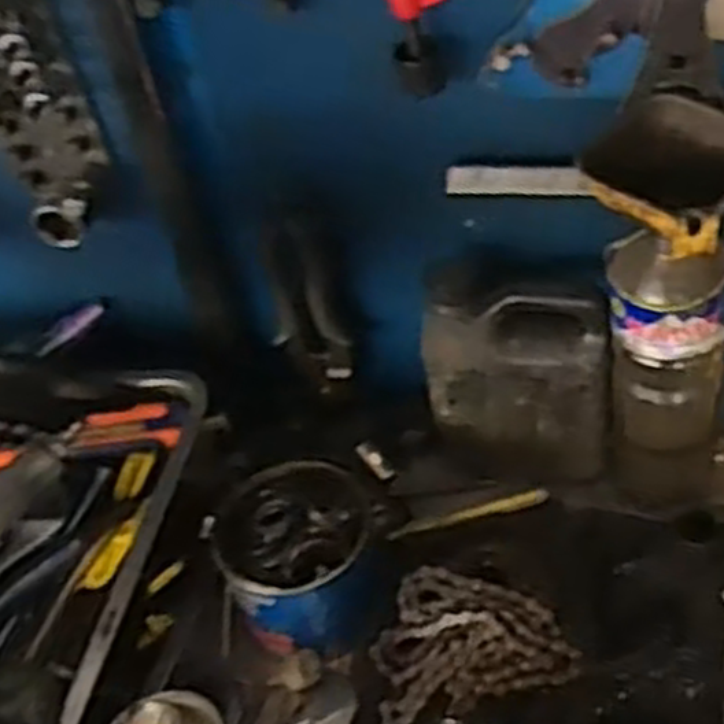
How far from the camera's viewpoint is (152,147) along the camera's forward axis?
2.393 ft

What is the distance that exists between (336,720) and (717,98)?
0.46 meters

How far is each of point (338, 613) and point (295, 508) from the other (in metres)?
0.08

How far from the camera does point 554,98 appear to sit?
0.64 m

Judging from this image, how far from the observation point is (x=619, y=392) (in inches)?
29.40

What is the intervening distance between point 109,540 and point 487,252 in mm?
307

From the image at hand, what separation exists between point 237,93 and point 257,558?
29.3cm

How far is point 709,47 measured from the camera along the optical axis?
60.0cm

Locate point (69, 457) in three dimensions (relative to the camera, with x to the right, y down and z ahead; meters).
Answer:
(-0.183, 0.060, 0.754)

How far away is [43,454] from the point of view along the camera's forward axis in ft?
2.43

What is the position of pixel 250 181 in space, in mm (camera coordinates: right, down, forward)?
(-71, -119, 742)

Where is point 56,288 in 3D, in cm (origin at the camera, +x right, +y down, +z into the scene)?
(-21.8, -5.5, 85.3)

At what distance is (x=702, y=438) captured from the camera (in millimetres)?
745

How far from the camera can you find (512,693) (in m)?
0.72

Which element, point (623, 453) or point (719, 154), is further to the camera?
point (623, 453)

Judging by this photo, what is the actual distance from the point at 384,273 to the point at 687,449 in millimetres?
247

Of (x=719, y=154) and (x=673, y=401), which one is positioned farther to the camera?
(x=673, y=401)

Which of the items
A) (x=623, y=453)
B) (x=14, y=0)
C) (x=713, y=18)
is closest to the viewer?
(x=713, y=18)

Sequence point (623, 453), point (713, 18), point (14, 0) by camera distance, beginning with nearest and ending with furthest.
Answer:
1. point (713, 18)
2. point (14, 0)
3. point (623, 453)

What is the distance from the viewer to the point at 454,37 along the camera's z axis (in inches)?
24.91

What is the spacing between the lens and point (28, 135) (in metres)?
0.74

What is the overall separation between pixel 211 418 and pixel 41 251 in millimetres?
175
